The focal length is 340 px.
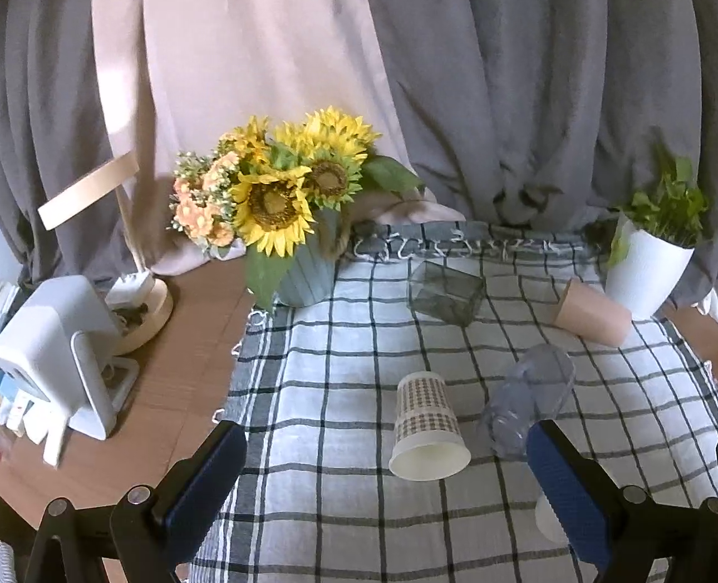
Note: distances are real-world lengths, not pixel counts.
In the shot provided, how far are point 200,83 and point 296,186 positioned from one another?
0.292 metres

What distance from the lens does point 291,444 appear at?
331 mm

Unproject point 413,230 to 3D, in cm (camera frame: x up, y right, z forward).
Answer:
(10.9, 9.6, 59.7)

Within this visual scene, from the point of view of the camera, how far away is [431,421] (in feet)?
0.893

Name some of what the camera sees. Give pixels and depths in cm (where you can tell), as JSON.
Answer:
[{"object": "pink cup", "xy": [592, 312], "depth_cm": 37.5}, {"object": "clear plastic cup", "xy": [529, 403]}, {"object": "houndstooth paper cup", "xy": [427, 426], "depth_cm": 26.9}, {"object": "sunflower vase", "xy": [299, 272], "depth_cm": 46.3}, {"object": "dark glass", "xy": [444, 292]}]

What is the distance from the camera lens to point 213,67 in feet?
1.284

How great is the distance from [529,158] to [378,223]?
28.8cm

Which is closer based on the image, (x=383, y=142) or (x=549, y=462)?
(x=549, y=462)

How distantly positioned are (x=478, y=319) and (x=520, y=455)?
0.686ft

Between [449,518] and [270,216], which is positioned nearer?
[449,518]

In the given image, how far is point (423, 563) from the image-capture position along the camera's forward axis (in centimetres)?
22.3

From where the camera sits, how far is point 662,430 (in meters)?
0.268

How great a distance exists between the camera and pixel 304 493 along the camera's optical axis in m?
0.288

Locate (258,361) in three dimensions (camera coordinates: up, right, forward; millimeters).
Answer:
(-89, -132, 427)

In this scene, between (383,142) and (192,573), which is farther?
(383,142)

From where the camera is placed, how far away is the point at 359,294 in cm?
52.0

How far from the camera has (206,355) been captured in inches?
17.94

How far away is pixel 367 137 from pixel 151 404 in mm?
460
